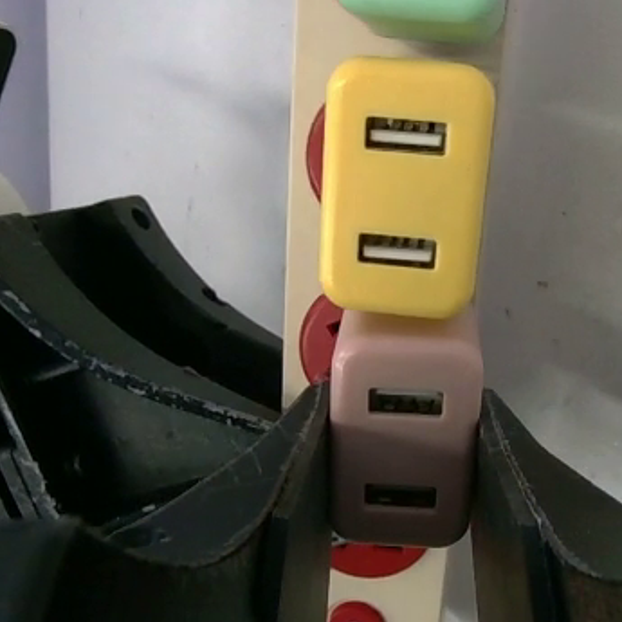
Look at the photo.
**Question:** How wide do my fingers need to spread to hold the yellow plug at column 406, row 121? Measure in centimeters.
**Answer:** Around 2.6 cm across.

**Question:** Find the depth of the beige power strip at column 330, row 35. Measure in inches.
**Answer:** The camera is 5.5 in from the beige power strip at column 330, row 35.

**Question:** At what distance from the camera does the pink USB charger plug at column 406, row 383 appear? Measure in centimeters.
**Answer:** Close to 12.0 cm.

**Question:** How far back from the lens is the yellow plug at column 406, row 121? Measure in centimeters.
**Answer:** About 11.1 cm.

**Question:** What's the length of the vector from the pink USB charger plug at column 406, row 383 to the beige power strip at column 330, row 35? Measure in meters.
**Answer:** Straight line: 0.071 m.

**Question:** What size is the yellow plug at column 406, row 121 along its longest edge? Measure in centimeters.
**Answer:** Looks like 4.0 cm.

